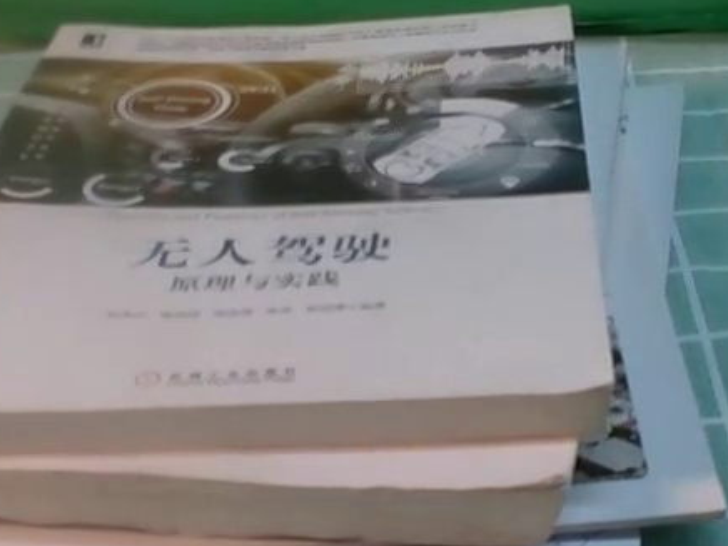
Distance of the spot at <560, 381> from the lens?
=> roughly 0.326 metres
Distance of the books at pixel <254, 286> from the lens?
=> roughly 0.374 metres
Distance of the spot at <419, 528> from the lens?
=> roughly 0.339 metres
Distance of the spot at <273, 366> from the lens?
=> roughly 0.343 metres
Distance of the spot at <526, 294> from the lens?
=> roughly 0.355 metres
